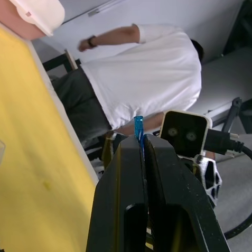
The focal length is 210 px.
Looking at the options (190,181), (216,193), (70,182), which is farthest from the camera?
(70,182)

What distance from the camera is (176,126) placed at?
215 millimetres

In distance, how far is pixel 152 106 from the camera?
1.12 metres

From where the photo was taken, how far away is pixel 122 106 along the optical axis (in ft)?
3.51

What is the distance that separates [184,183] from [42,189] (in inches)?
11.62

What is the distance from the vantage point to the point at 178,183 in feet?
0.21

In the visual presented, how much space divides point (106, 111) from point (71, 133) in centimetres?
43.0

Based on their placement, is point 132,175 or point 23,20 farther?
point 23,20

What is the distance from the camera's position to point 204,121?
0.21 metres

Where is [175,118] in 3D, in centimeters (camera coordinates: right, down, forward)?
(5.1, -0.8, 21.7)

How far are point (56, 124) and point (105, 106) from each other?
0.54m

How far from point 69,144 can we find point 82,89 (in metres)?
0.54

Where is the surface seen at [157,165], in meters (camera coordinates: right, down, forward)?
(0.010, 0.013, 0.070)

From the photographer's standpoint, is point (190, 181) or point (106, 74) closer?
point (190, 181)

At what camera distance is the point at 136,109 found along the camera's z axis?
1.10m

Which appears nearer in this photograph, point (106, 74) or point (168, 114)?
point (168, 114)

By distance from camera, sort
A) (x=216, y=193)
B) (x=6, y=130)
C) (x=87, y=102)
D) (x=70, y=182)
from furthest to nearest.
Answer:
(x=87, y=102) → (x=70, y=182) → (x=6, y=130) → (x=216, y=193)

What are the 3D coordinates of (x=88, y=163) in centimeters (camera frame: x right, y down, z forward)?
(-12.1, 12.0, 66.4)

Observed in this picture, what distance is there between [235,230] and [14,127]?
0.32 m

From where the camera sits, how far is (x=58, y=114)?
60.0 cm

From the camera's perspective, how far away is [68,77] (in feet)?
3.45

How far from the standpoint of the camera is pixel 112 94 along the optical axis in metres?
1.06

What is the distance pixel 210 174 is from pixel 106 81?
0.94 m
